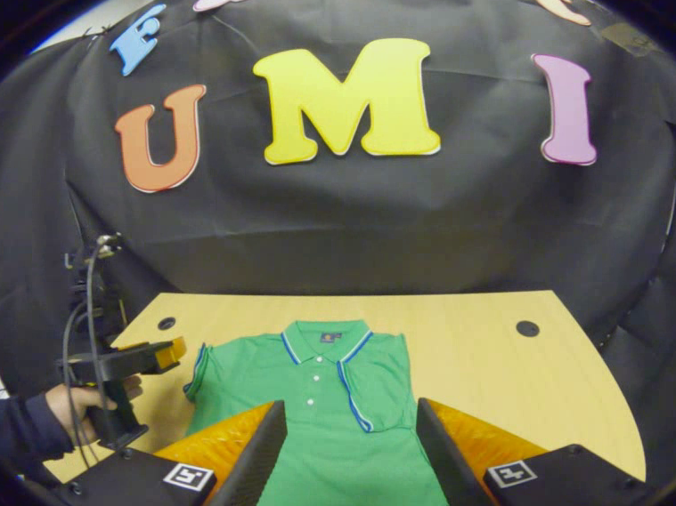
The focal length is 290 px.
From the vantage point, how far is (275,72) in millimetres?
492

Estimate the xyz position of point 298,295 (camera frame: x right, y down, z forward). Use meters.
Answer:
(-0.099, 0.121, 0.713)

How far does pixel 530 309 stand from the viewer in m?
0.54

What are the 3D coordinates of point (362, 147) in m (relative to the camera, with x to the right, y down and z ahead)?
(0.046, -0.239, 0.534)

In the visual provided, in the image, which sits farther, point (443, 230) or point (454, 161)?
point (443, 230)

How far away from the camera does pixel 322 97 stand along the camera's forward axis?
0.50 metres

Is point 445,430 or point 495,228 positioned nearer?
point 445,430

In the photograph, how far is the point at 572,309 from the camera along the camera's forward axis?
0.59m

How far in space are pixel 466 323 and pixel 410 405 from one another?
25.8 cm

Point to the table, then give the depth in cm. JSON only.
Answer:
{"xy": [515, 381], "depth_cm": 36.5}

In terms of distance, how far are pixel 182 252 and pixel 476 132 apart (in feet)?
2.50

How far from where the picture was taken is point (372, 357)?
0.48 meters

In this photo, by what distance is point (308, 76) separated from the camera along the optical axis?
19.16 inches

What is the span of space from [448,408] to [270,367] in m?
0.42

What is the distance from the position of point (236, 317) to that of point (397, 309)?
1.221ft

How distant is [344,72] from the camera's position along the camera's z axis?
0.47 metres

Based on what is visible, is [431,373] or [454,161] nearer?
[431,373]

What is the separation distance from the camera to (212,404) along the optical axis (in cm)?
38.2
